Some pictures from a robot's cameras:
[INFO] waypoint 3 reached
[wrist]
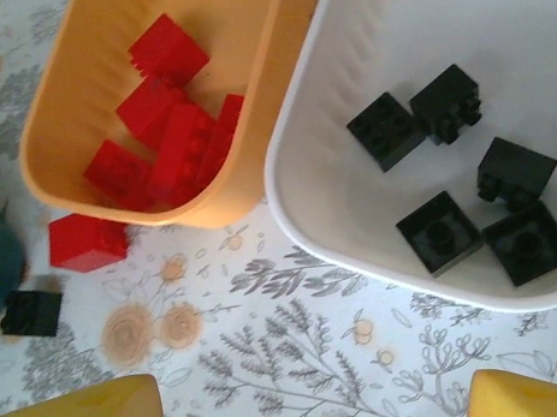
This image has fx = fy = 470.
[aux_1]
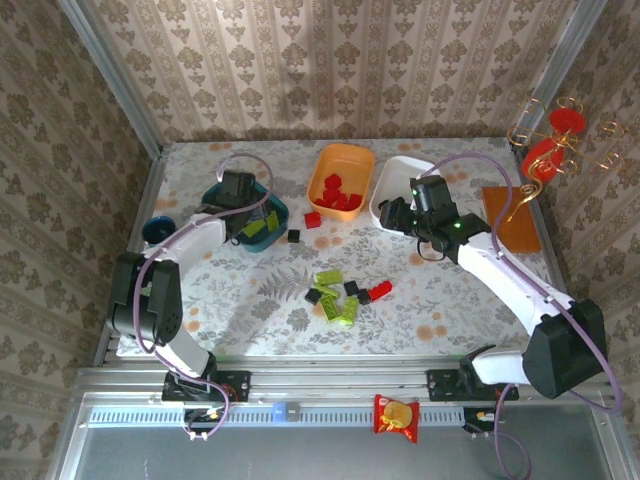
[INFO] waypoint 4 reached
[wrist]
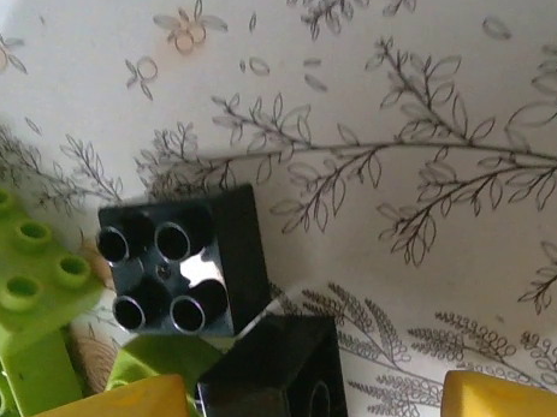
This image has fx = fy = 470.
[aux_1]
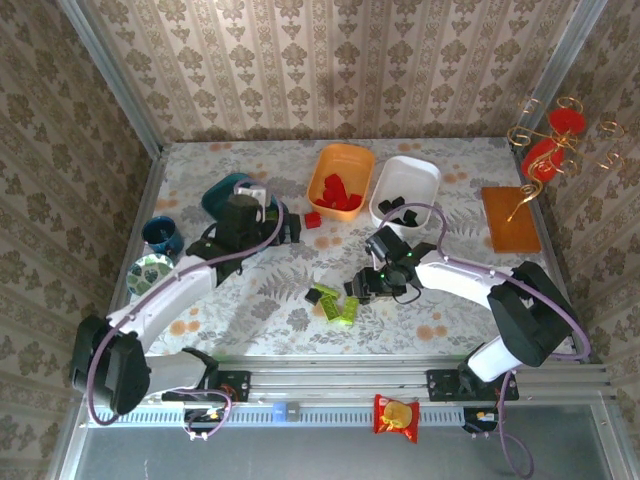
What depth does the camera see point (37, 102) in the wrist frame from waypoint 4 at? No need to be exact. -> 14 cm
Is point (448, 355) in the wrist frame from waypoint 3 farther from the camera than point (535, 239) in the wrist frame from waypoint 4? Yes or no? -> Yes
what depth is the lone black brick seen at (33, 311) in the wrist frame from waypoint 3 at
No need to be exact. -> 33 cm
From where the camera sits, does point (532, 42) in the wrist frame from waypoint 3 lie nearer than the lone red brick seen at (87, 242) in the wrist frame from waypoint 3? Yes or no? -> Yes
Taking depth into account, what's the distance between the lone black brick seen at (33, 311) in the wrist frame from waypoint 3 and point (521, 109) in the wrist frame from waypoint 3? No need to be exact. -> 34 cm
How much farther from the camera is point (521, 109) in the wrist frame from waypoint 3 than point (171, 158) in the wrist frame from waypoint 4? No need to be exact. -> 13 cm
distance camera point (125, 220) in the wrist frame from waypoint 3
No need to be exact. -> 26 cm
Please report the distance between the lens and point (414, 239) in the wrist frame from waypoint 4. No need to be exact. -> 10 cm
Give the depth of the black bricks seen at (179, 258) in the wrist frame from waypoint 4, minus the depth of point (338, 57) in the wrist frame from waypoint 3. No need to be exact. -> -17 cm
